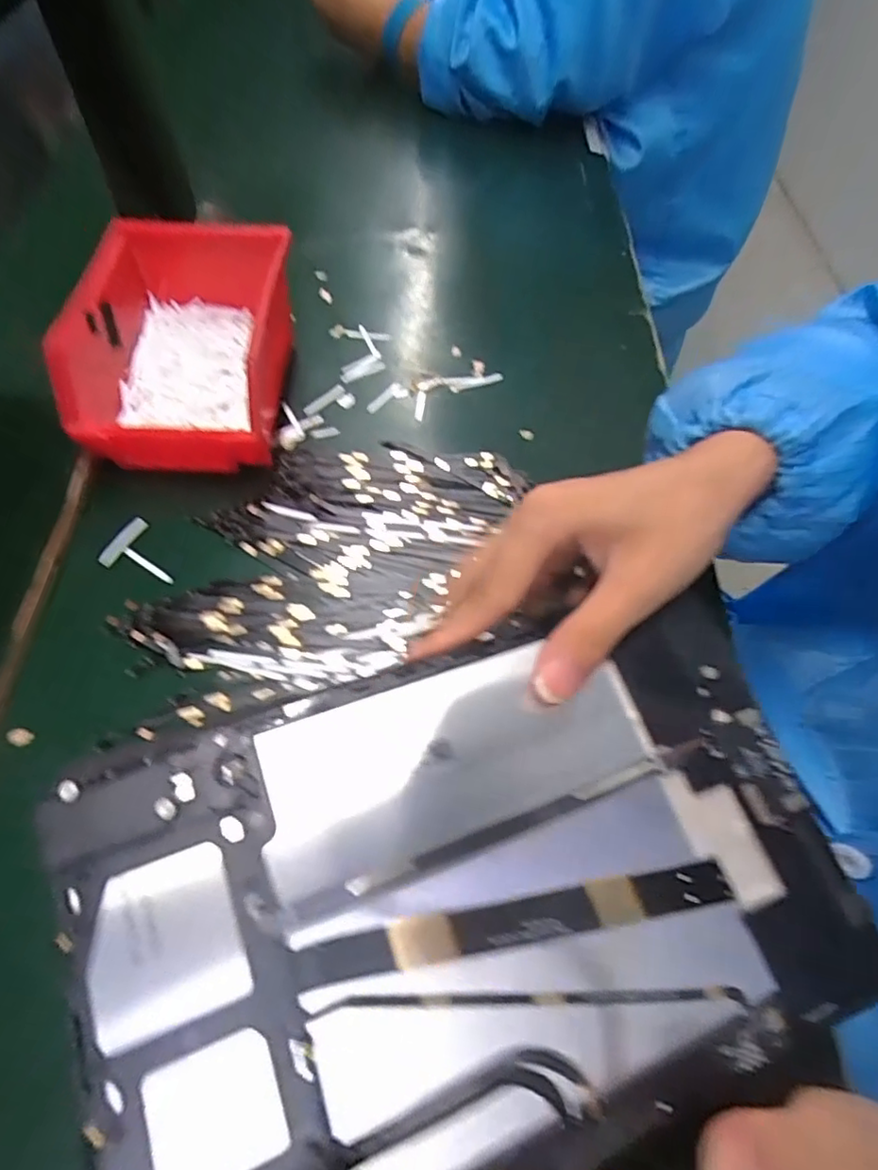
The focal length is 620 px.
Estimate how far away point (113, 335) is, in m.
0.326
